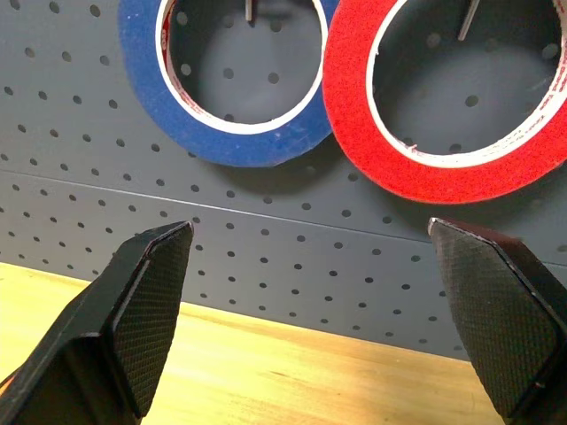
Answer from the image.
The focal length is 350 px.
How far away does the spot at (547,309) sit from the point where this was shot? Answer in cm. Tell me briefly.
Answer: In camera coordinates, the spot at (547,309) has a depth of 6.0 cm.
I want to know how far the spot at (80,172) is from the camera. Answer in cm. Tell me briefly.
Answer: Measured from the camera, the spot at (80,172) is 24.1 cm away.
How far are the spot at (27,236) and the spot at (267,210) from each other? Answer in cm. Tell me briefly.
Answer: The estimated distance from the spot at (267,210) to the spot at (27,236) is 21.6 cm.
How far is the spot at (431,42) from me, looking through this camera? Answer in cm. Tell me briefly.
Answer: The camera is separated from the spot at (431,42) by 15.1 cm.
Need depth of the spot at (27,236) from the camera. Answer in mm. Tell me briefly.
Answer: Looking through the camera, the spot at (27,236) is about 292 mm away.
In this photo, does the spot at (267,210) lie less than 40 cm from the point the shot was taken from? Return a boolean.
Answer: true
